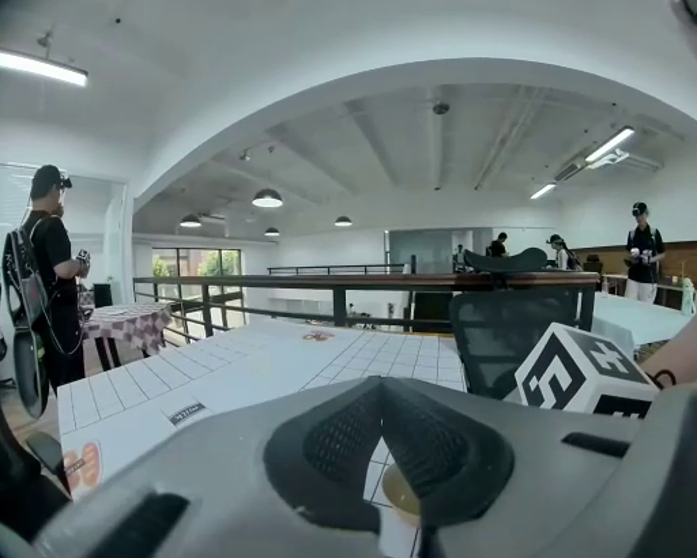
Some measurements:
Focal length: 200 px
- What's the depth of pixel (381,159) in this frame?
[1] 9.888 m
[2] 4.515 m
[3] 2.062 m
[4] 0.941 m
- 2
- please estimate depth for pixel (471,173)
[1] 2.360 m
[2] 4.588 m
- 2
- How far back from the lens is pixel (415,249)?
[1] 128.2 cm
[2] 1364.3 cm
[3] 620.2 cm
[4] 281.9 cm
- 3
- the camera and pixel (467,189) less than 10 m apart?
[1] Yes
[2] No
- 1
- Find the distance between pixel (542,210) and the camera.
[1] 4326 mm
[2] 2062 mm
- 1
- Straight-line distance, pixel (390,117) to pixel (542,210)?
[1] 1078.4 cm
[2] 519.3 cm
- 2
